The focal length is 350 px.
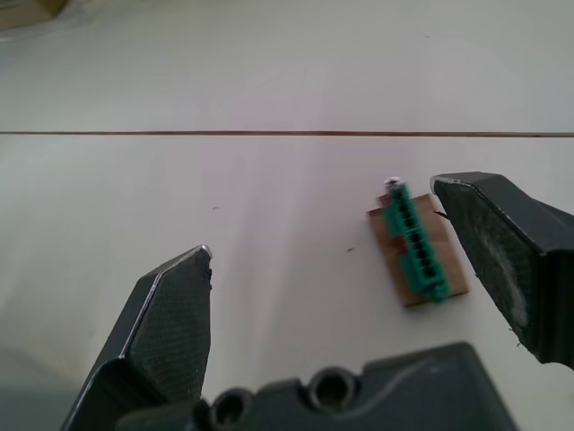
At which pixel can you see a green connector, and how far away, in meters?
(414,247), 0.123 meters

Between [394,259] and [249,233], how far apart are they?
6.4cm

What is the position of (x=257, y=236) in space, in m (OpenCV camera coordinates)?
(-0.013, 0.011, 0.158)

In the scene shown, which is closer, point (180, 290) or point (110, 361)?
point (110, 361)

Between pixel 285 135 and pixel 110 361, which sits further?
pixel 285 135

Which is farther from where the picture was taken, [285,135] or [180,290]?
[285,135]

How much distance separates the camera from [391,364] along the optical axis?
0.050m

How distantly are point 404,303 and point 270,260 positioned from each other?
2.20 inches

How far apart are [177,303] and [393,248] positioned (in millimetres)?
86

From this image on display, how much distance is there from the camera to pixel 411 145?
0.156m

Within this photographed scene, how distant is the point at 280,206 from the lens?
164mm

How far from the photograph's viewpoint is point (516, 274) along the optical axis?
0.215ft

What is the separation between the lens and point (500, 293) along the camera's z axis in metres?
0.074

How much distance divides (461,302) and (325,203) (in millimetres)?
68

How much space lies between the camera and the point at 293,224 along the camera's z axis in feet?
0.517

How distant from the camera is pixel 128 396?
63mm

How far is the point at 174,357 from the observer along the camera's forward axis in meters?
0.074

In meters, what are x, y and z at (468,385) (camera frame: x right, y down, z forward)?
(0.022, 0.021, 0.043)
